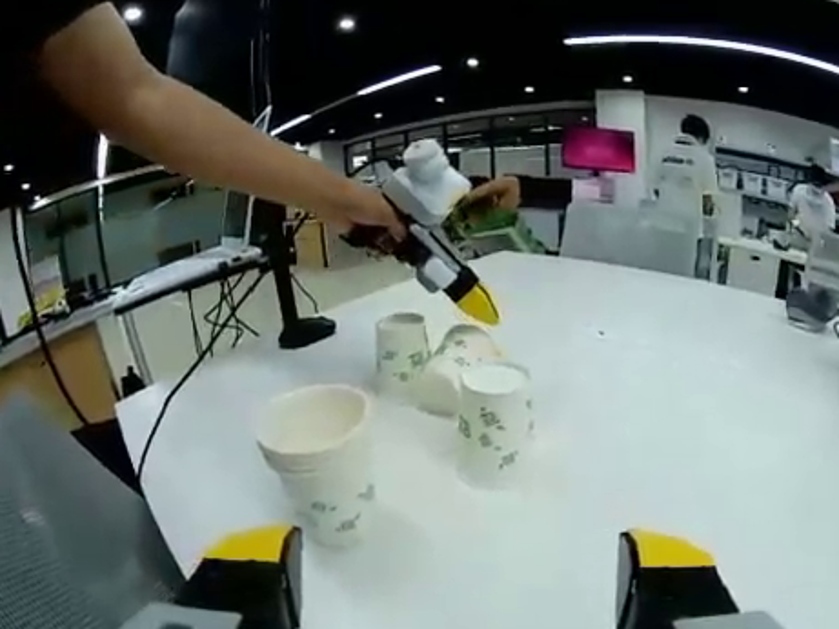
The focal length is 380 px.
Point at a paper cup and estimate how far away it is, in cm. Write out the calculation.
Position in the image: (464, 346)
Edge pixels: (423, 408), (484, 332)
Size in the image = sqrt((484 - 423)^2 + (408 - 332)^2) = 97 px
Physical size: about 10.2 cm
Distance from the camera = focal length * physical size / size in the image = 380 * 10.2 / 97 = 40.0 cm
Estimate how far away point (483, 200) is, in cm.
191.6
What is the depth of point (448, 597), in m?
0.20
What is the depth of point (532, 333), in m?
0.59
